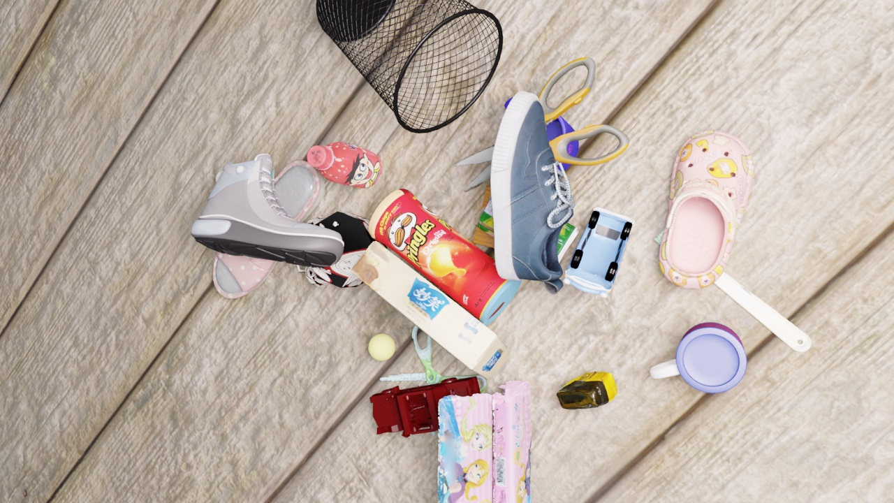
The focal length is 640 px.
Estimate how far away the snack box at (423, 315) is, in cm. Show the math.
Edge pixels: (362, 254), (501, 366)
Real span parallel to the image plane ≈ 23.8 cm
Apparent span = √((501 − 362)² + (366 − 254)²) = 179 px
Distance = focal length × real span ÷ apparent span = 640 × 23.8 ÷ 179 = 85.1 cm
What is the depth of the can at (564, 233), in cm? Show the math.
Edge pixels: (478, 219), (570, 246)
Real span parallel to the image plane ≈ 12.6 cm
Apparent span = √((570 − 478)² + (246 − 219)²) = 96 px
Distance = focal length × real span ÷ apparent span = 640 × 12.6 ÷ 96 = 84.0 cm
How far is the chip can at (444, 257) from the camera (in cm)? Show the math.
Edge pixels: (379, 205), (506, 308)
Real span parallel to the image plane ≈ 22.8 cm
Apparent span = √((506 − 379)² + (308 − 205)²) = 164 px
Distance = focal length × real span ÷ apparent span = 640 × 22.8 ÷ 164 = 89.0 cm
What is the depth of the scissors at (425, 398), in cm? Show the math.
Edge pixels: (432, 342), (373, 418)
Real span parallel to the image plane ≈ 14.0 cm
Apparent span = √((432 − 373)² + (418 − 342)²) = 96 px
Distance = focal length × real span ÷ apparent span = 640 × 14.0 ÷ 96 = 93.3 cm
